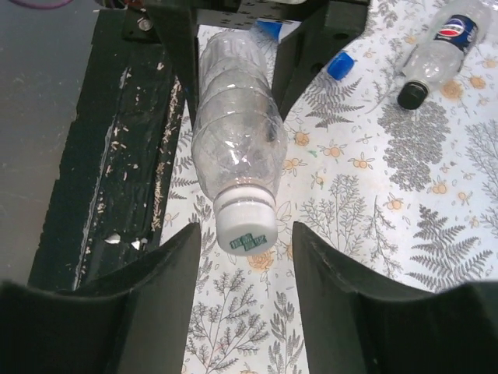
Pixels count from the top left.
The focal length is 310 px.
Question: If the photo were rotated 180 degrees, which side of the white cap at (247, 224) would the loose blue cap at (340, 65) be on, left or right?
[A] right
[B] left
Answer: [B] left

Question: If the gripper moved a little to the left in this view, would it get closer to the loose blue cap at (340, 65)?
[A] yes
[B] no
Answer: [B] no

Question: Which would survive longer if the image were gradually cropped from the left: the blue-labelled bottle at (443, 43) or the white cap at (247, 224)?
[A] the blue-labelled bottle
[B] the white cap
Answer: [A] the blue-labelled bottle

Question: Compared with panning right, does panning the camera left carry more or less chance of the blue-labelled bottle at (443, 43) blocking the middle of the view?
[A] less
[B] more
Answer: [A] less

